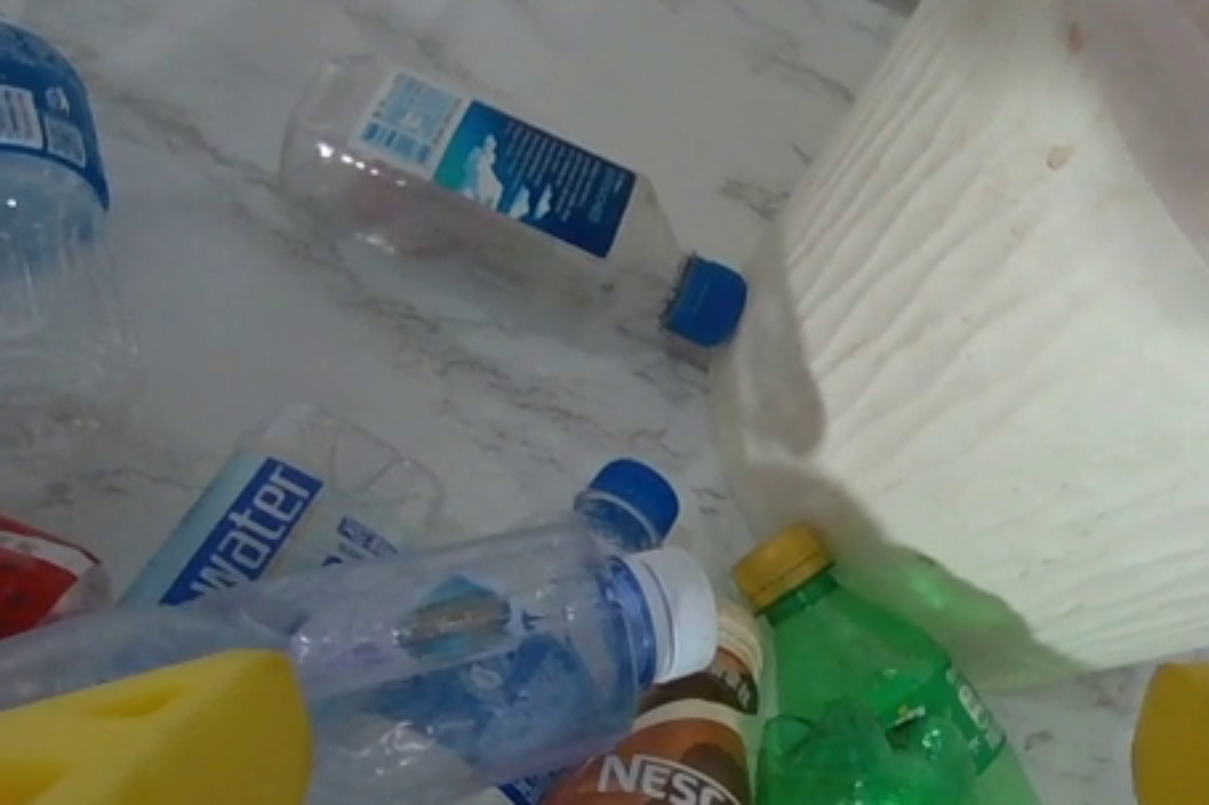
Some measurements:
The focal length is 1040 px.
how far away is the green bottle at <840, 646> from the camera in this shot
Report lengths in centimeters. roughly 33.1 cm
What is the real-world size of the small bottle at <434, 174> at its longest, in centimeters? roughly 16.3 cm
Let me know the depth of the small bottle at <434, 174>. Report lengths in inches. roughly 13.2 in
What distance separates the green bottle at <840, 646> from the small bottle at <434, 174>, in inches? roughly 7.9 in
